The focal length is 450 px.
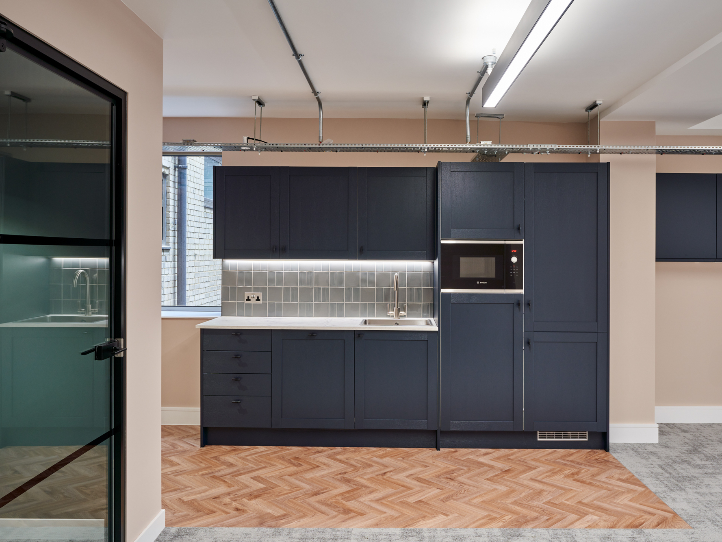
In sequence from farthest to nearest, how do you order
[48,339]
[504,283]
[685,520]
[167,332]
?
[167,332] > [504,283] > [685,520] > [48,339]

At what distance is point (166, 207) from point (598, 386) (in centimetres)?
436

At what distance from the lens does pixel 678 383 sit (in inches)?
172

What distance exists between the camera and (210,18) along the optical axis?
2.52 m

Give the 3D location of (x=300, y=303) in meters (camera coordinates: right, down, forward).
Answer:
(-0.58, 0.31, 4.34)

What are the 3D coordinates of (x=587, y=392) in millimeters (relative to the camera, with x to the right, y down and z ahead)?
(1892, 1010, 3691)

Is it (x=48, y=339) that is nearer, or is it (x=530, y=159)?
(x=48, y=339)

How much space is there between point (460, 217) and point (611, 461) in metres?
2.29

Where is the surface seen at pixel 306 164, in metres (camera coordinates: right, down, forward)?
(-0.52, -1.02, 4.31)

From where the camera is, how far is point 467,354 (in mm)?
3721

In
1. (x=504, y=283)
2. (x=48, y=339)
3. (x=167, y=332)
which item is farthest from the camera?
(x=167, y=332)

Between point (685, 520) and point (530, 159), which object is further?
point (530, 159)

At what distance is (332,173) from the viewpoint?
13.1 ft

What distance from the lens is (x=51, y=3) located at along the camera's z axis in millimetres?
1758

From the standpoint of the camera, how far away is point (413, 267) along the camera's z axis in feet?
14.1

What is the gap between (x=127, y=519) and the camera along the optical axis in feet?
7.56

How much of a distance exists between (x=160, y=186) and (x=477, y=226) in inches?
95.5

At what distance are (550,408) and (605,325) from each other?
83 cm

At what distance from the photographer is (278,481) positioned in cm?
321

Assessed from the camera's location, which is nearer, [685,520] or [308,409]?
[685,520]

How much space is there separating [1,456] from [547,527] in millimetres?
2701

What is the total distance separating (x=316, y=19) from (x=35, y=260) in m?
1.86

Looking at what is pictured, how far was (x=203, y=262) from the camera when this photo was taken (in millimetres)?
4631
